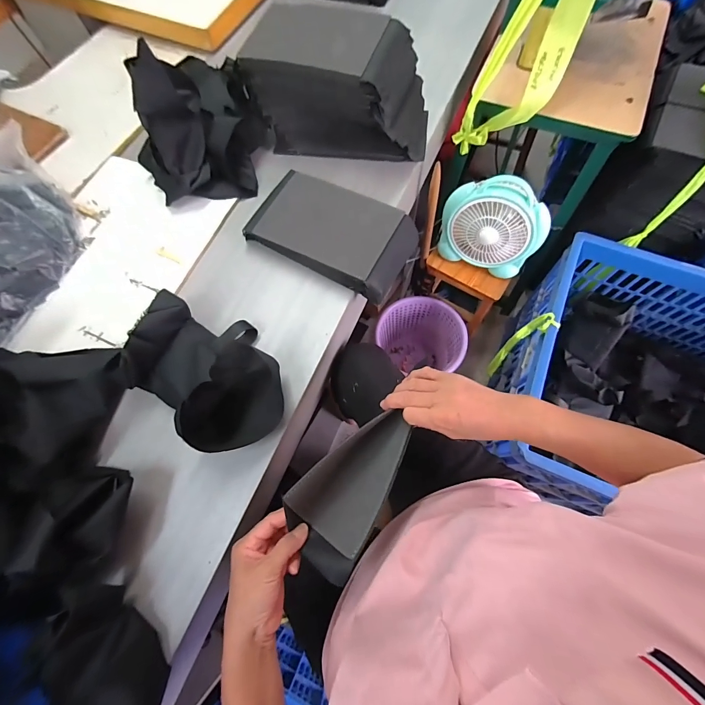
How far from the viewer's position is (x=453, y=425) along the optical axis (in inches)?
14.71

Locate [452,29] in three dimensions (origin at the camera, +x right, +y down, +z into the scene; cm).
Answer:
(24.5, -79.4, 83.7)

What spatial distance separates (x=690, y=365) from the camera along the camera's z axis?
100.4 cm

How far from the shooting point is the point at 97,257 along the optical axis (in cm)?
62.1

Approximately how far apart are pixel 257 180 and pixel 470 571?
718mm

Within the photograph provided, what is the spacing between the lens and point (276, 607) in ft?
1.184

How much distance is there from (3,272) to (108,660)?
1.874ft

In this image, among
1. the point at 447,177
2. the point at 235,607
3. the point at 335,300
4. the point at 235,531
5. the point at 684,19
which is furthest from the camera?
the point at 684,19

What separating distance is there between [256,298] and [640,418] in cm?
108.5

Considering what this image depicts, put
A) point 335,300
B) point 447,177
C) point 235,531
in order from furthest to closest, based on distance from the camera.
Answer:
point 447,177
point 335,300
point 235,531

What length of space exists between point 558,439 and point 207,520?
18.19 inches

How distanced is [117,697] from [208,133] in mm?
802

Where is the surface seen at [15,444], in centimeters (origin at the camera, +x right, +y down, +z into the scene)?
(-41.4, 11.4, 41.9)

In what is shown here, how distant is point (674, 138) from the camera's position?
76.8 centimetres

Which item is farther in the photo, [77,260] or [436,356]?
[436,356]

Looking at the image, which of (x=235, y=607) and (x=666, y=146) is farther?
(x=666, y=146)

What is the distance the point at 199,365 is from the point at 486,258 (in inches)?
29.13

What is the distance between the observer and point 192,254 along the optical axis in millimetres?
625

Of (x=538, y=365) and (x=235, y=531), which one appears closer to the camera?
(x=235, y=531)

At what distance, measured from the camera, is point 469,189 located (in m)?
0.777

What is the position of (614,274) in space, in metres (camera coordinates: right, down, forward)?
(0.719, -0.213, 0.935)

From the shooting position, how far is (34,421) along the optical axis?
17.64 inches

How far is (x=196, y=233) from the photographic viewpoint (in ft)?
2.091
